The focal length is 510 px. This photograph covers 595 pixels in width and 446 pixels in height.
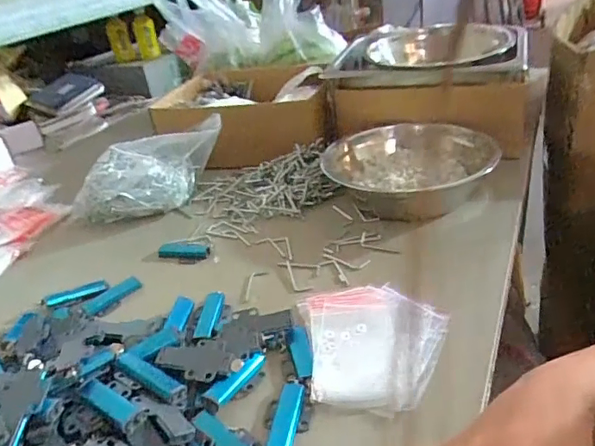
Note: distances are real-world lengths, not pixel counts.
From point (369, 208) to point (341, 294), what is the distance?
0.187m

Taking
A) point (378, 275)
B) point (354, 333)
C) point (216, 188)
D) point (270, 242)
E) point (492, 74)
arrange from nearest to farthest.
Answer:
point (354, 333) → point (378, 275) → point (270, 242) → point (492, 74) → point (216, 188)

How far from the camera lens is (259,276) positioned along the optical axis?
648 millimetres

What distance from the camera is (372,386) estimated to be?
1.533ft

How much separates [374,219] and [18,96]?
43.10 inches

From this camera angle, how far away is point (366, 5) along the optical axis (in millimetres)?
2065

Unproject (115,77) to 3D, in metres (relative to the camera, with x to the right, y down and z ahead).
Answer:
(-0.646, -0.517, 1.809)

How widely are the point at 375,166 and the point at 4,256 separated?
596mm

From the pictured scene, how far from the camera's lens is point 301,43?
111.4cm

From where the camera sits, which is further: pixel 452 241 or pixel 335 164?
pixel 335 164

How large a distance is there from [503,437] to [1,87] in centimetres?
139.6

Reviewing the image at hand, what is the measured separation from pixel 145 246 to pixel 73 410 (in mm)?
330

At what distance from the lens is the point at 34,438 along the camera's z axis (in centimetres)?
41.5

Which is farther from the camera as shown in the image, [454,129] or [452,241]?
[454,129]

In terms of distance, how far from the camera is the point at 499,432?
0.291m

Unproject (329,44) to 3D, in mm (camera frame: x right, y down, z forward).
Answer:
(72, -396, 1124)

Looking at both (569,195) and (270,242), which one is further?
(569,195)

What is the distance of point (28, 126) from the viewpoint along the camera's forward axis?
1282 mm

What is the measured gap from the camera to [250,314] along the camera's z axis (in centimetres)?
54.4

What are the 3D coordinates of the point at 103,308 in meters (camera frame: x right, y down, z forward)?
(-0.240, 0.106, 0.629)

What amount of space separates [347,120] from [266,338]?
1.643ft

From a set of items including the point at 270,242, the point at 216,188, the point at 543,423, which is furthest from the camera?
the point at 216,188

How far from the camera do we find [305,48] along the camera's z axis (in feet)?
3.637
